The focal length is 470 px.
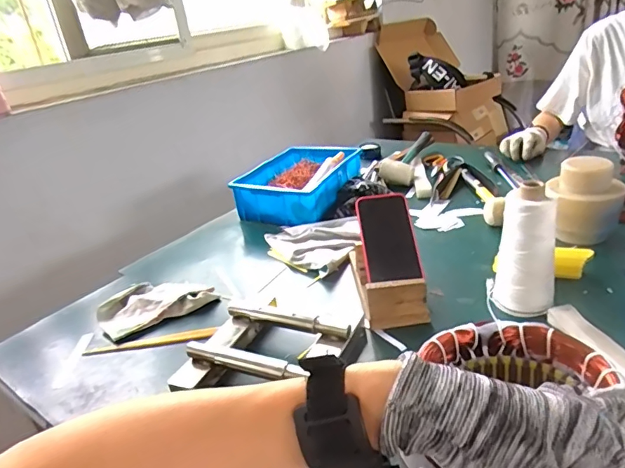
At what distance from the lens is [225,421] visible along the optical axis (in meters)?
0.255

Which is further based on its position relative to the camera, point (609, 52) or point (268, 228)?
point (609, 52)

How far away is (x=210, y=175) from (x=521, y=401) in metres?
1.670

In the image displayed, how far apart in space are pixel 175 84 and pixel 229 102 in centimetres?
28.5

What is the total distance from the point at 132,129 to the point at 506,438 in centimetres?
137.2

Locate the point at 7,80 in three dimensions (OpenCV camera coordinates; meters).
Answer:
(-0.671, -0.337, 1.044)

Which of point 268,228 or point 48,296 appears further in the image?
point 48,296

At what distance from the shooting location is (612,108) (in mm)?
1197

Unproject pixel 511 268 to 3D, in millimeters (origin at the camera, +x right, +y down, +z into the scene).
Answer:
(260, 45, 621)

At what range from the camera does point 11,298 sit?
109.1 centimetres

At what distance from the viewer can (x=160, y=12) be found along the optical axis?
1.154m

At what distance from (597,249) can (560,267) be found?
0.149m

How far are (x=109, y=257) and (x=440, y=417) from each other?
114.7 cm

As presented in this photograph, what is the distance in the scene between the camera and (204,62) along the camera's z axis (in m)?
1.455

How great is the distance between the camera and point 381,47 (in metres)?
2.021

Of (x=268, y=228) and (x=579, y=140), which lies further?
(x=579, y=140)

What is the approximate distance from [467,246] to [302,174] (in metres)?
0.424

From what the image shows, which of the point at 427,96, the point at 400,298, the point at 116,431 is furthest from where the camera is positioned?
the point at 427,96

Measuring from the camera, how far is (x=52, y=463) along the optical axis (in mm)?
254

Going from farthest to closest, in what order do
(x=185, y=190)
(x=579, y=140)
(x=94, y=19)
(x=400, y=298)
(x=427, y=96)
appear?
(x=427, y=96)
(x=579, y=140)
(x=185, y=190)
(x=94, y=19)
(x=400, y=298)

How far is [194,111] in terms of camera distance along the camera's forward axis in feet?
5.081

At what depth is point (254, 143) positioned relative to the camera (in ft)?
6.167

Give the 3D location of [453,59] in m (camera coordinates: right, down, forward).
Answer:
(0.699, -0.865, 2.356)
